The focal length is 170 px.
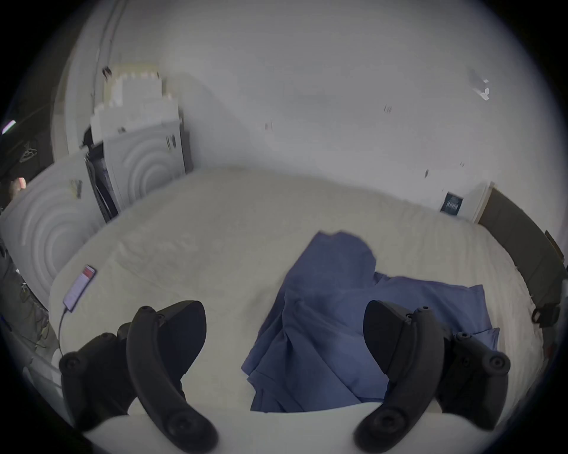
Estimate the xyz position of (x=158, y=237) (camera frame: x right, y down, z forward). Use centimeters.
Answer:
(-37.3, 2.9, 40.9)

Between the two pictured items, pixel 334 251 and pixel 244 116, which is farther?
pixel 244 116

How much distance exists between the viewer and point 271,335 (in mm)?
235

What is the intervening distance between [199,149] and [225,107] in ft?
1.224

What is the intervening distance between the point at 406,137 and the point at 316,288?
0.941m

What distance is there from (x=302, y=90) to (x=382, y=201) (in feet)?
2.348

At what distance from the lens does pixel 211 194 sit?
63.4 cm

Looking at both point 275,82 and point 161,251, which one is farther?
point 275,82

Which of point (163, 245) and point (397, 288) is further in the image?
point (163, 245)

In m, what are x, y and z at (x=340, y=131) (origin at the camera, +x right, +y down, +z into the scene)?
(0.305, -0.518, 0.782)

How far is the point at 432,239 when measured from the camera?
481 mm

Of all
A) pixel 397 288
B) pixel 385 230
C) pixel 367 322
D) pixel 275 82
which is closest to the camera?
pixel 367 322

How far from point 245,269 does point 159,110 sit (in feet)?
3.600

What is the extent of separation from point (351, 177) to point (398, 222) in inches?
17.17

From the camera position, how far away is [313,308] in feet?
0.909

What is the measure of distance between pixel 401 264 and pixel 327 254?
0.721 ft

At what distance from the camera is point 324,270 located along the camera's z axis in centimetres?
34.8

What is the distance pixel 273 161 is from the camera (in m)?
0.979

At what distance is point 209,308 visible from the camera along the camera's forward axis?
27.1 cm

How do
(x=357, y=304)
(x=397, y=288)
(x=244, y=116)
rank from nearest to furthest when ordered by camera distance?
(x=357, y=304) < (x=397, y=288) < (x=244, y=116)

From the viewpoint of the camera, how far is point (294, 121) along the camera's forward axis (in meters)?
0.813

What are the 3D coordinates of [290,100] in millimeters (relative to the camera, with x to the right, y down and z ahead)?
(32, -696, 750)

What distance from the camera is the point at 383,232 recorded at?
49.9cm
